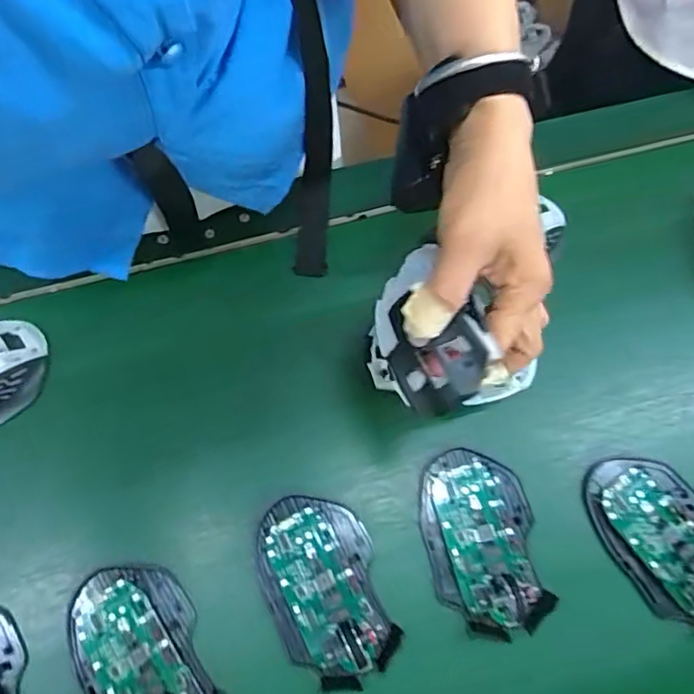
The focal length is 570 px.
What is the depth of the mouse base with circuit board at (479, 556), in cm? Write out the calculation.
Edge pixels: (452, 448), (510, 641)
Real size ≈ 13.1 cm
Apparent size = sqrt((510 - 452)^2 + (641 - 448)^2) = 202 px
Distance = focal length * real size / apparent size = 570 * 13.1 / 202 = 37.0 cm
